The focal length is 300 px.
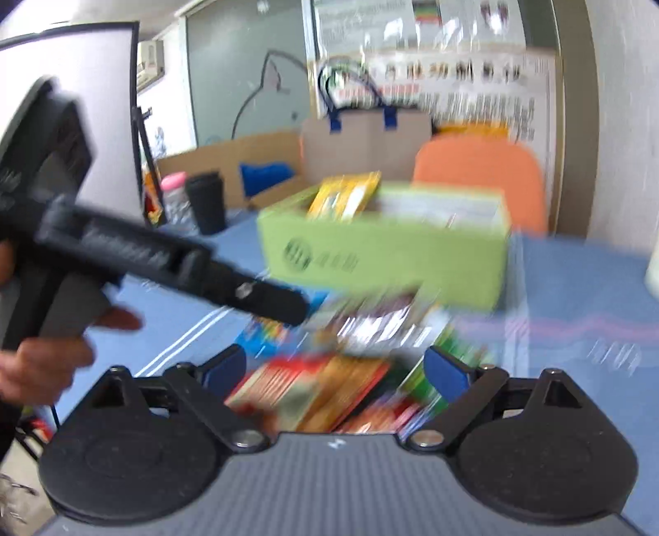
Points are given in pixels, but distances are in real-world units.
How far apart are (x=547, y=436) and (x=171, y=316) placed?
39.8cm

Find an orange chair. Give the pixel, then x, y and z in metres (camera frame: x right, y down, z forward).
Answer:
(481,181), at (0.362, -0.240, 0.706)

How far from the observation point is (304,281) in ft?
1.265

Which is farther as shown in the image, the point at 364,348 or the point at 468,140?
the point at 468,140

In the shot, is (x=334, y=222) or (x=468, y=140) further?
(x=468, y=140)

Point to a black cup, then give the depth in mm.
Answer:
(205, 202), 575 mm

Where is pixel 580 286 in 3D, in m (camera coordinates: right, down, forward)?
(0.315, 0.015, 0.312)

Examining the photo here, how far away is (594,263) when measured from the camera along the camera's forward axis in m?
0.357

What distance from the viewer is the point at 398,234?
29.9 centimetres

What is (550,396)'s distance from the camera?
7.3 cm

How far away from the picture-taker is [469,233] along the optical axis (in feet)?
0.869

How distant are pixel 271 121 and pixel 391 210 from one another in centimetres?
117.3

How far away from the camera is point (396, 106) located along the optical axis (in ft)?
2.988

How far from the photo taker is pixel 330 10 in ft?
3.005

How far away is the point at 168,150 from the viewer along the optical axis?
69.64 inches

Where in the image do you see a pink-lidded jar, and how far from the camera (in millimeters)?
(173,193), 619 millimeters

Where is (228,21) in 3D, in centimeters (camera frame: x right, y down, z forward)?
(-59.3, -134.3, 113.3)

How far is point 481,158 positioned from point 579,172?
518 millimetres

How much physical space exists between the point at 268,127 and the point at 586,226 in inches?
58.28

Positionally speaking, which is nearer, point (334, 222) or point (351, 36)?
point (334, 222)
